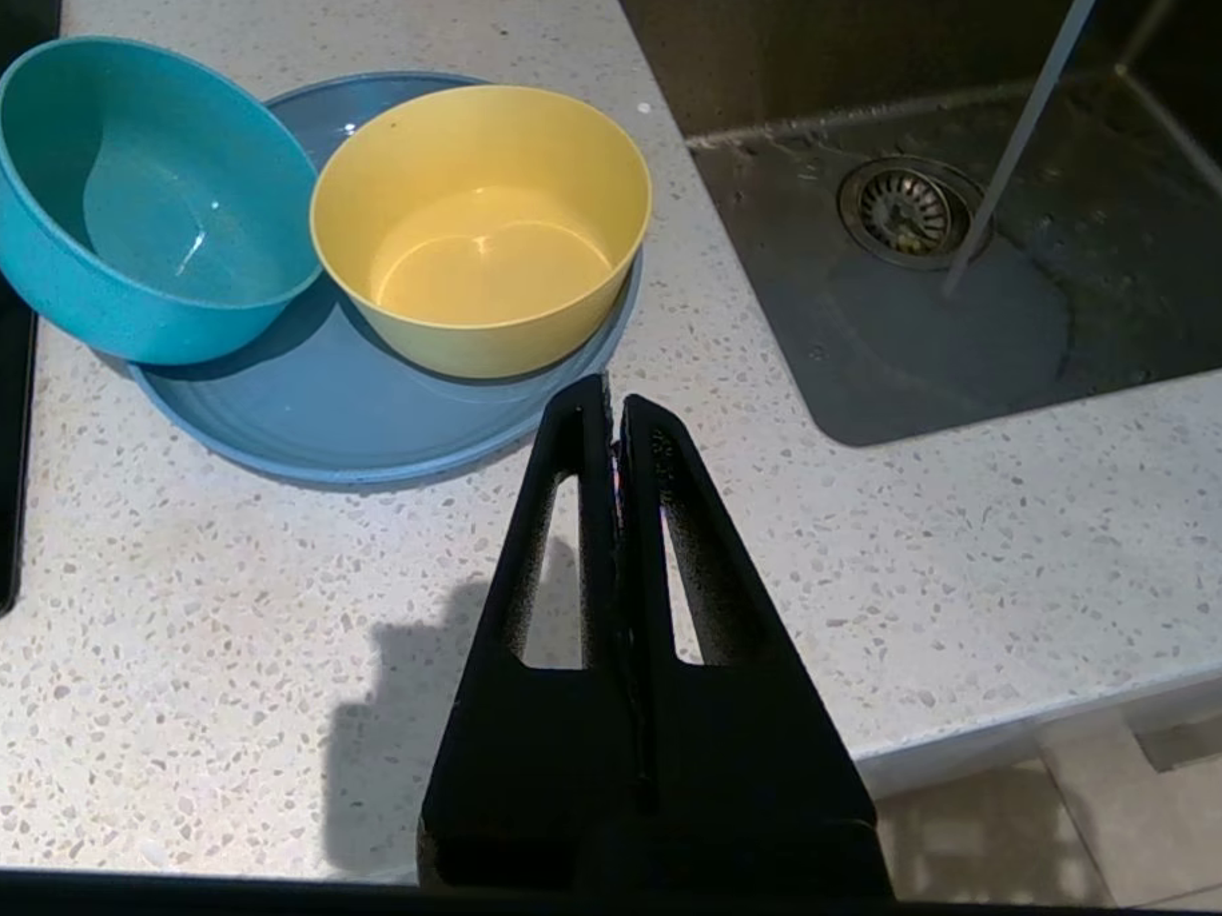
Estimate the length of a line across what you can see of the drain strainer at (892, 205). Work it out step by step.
Physical span ≈ 8.9 cm
Edge pixels: (840, 188), (965, 230)
Span in the image = √((965 − 840)² + (230 − 188)²) = 132 px
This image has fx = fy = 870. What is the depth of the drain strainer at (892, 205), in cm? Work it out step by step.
Distance = focal length × physical span / span in the image = 870 × 8.9 / 132 = 58.7 cm
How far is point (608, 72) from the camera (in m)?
0.412
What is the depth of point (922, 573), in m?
0.293
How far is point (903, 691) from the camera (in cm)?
27.4
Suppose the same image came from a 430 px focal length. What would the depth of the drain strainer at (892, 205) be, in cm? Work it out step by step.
Distance = focal length × physical span / span in the image = 430 × 8.9 / 132 = 29.0 cm
